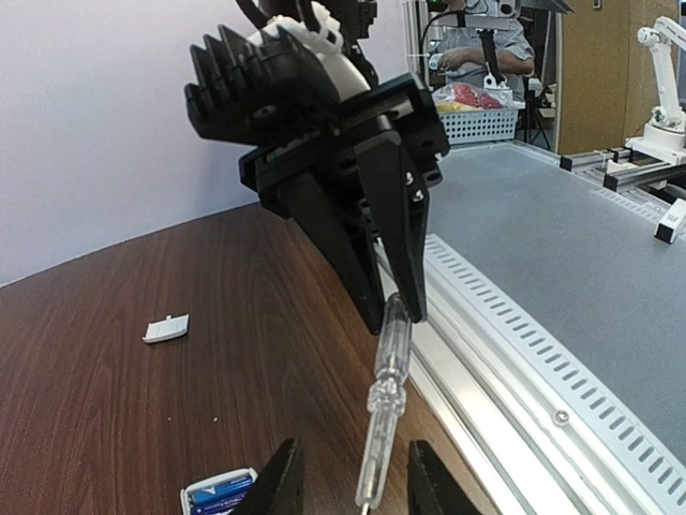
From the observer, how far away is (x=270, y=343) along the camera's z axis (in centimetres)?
31.6

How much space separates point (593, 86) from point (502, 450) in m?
2.79

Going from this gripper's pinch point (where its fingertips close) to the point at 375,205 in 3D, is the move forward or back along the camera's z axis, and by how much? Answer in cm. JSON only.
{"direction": "forward", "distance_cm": 5.2}

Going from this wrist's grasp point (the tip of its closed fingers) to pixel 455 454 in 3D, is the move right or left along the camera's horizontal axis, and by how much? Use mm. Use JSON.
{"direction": "right", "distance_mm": 65}

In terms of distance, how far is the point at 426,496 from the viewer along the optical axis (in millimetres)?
68

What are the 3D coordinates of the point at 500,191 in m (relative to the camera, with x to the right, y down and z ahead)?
(0.237, -0.123, 0.538)

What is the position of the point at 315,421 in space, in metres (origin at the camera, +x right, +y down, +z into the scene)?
(-0.026, 0.109, 0.243)

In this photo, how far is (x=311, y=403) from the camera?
0.26 meters

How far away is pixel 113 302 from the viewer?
0.40 m

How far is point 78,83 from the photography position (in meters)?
0.44

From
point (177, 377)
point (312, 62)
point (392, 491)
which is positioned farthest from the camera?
point (177, 377)

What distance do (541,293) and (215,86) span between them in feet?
1.11

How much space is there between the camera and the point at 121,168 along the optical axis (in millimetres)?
541

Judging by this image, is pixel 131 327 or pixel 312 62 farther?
pixel 131 327

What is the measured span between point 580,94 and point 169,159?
2.76 m

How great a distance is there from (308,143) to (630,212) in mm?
535

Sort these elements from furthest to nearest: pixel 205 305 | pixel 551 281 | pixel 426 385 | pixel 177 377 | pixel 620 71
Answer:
pixel 620 71 → pixel 205 305 → pixel 551 281 → pixel 177 377 → pixel 426 385

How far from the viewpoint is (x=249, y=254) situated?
46.2 cm

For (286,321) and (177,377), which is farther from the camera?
(286,321)

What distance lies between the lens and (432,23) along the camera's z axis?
1.902ft

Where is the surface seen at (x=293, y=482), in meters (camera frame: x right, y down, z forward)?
(-0.014, 0.052, 0.077)

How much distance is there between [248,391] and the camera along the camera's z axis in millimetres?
271

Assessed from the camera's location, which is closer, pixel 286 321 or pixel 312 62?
pixel 312 62

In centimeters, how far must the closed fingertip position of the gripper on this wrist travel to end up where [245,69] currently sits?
10.7

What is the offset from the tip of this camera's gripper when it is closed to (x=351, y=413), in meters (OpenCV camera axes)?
(-0.002, 0.051, 0.153)

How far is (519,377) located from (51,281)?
69.0 cm

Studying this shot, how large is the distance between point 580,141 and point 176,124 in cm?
276.1
